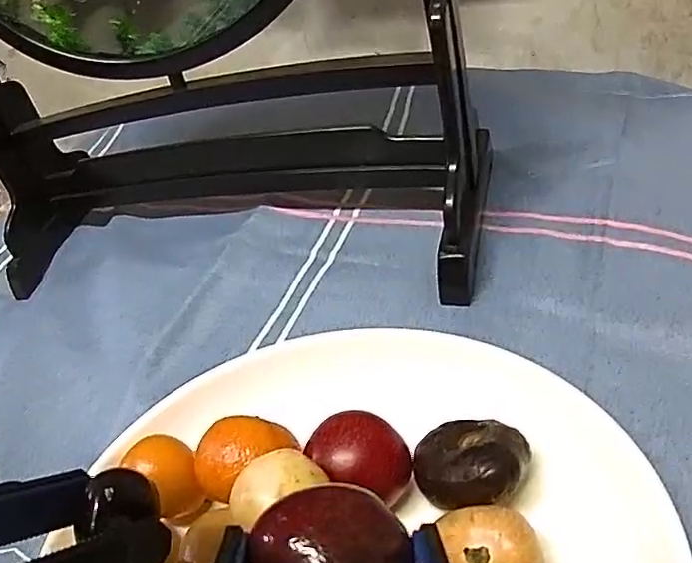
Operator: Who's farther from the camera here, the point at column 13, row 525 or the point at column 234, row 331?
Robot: The point at column 234, row 331
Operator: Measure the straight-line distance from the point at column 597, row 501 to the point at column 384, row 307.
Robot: 16.7 cm
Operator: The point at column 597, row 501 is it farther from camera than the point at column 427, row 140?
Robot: No
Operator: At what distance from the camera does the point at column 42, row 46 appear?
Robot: 36.3 cm
